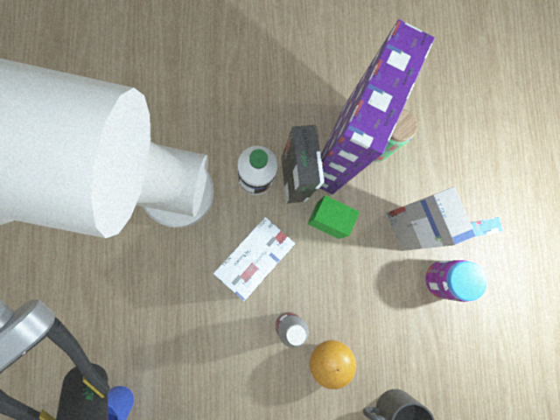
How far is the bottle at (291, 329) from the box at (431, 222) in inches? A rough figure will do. 11 inches.
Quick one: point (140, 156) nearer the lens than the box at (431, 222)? Yep.
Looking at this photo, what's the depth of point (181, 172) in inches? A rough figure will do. 22 inches.
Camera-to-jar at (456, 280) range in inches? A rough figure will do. 27 inches.
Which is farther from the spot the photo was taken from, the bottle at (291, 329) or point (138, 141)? The bottle at (291, 329).
